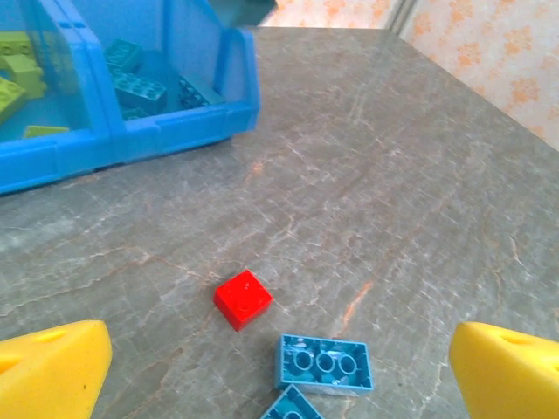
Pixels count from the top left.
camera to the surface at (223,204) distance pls ~0.332 m
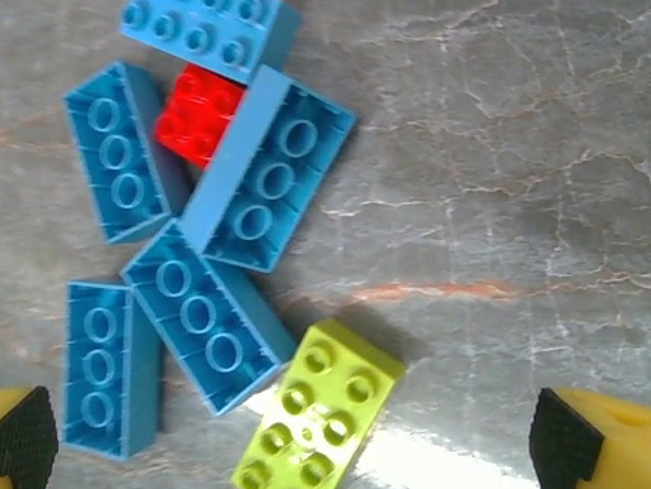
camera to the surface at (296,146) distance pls ~0.192 m
